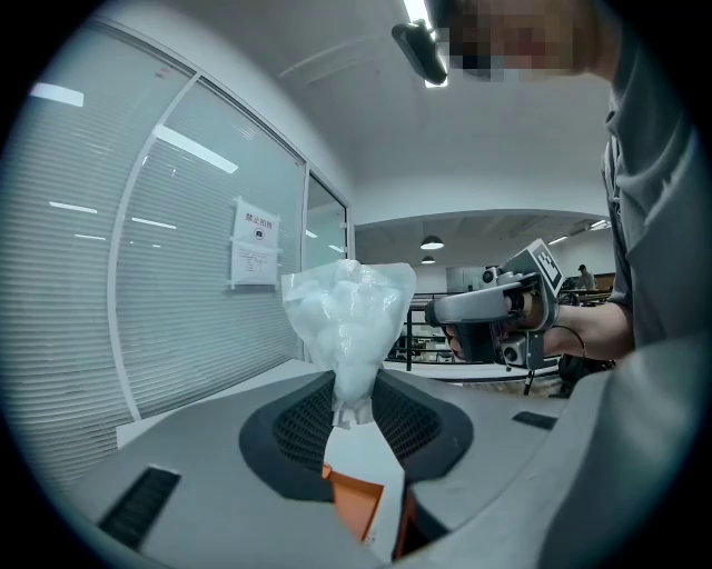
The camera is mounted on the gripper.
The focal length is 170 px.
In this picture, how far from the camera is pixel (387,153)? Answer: Close to 2.139 meters.
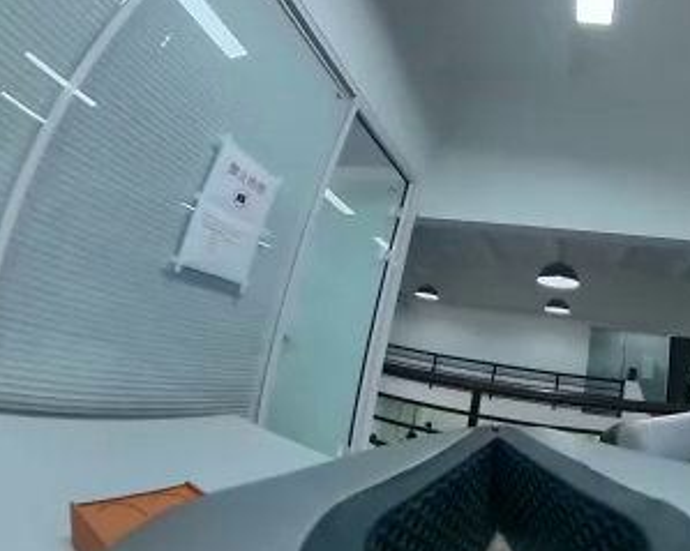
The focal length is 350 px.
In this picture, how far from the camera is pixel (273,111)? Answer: Close to 1.448 meters.
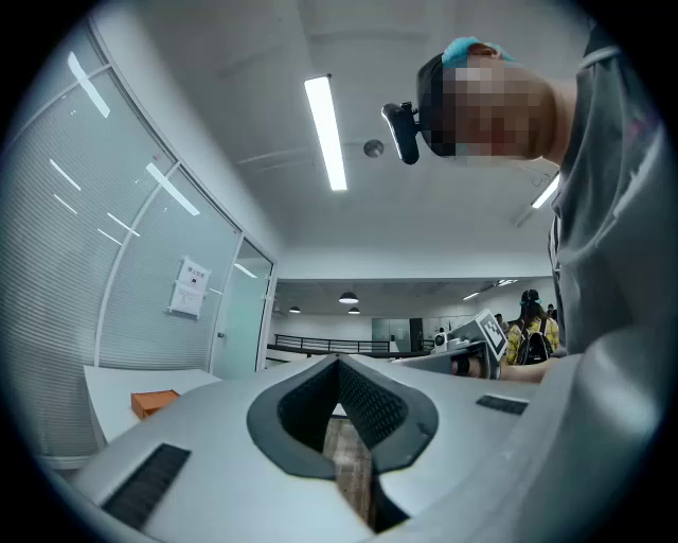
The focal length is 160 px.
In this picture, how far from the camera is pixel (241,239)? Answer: Close to 1.812 meters.
